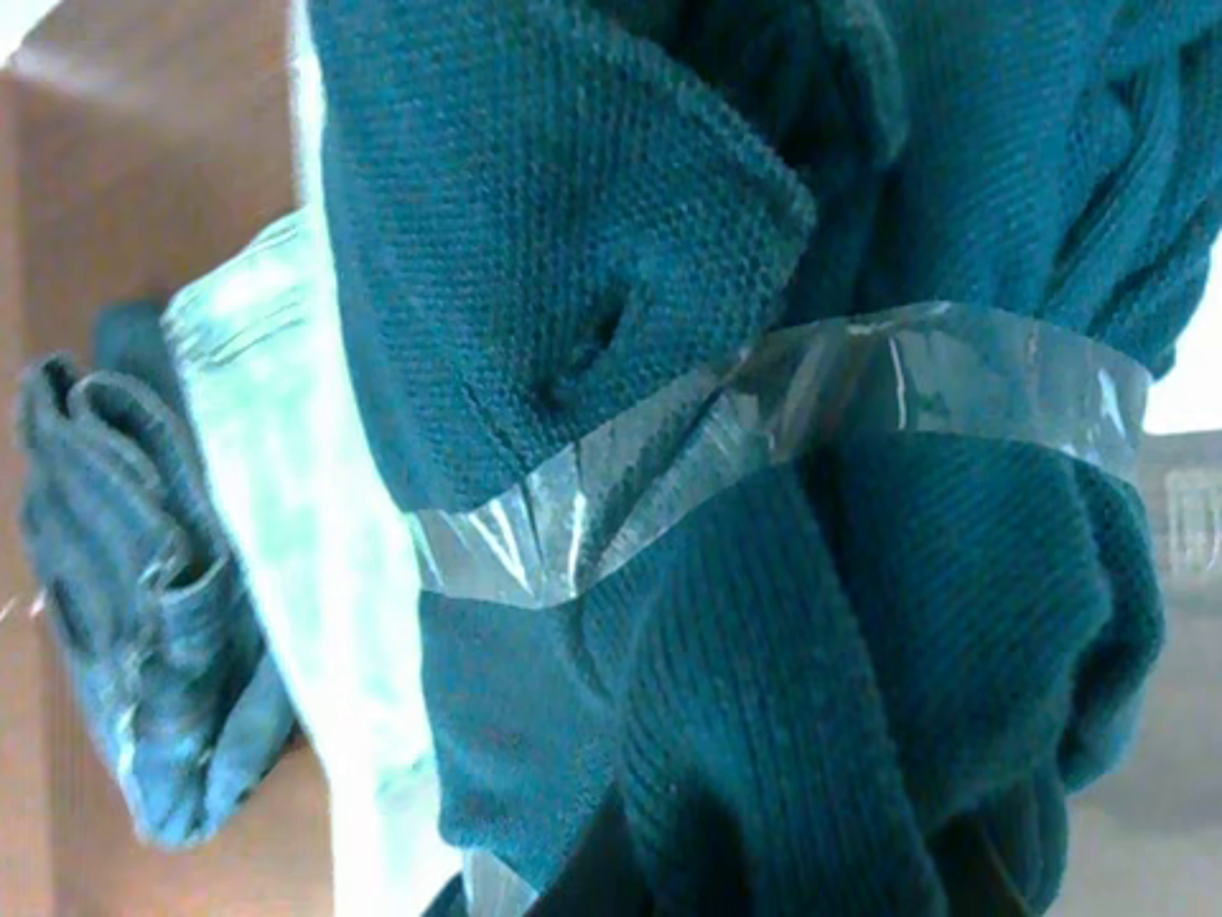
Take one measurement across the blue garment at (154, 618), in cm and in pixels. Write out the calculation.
Real span: about 27.0 cm
Endpoints: (65, 357), (224, 822)
Span in the image = sqrt((224 - 65)^2 + (822 - 357)^2) = 491 px
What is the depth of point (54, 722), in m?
0.614
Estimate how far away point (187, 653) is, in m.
0.374
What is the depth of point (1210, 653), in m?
0.199
